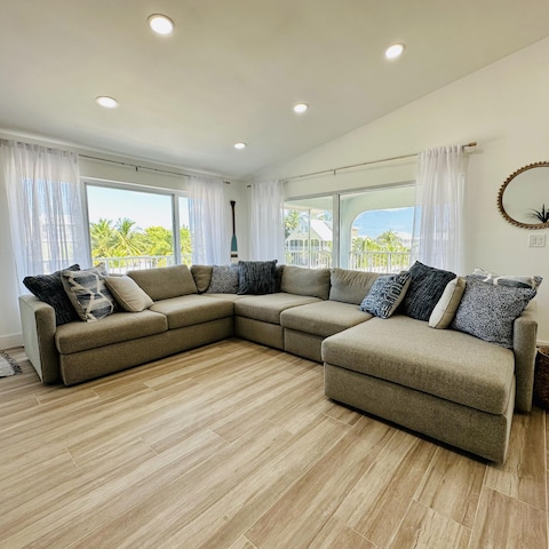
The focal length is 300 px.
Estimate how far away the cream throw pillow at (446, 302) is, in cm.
220.7
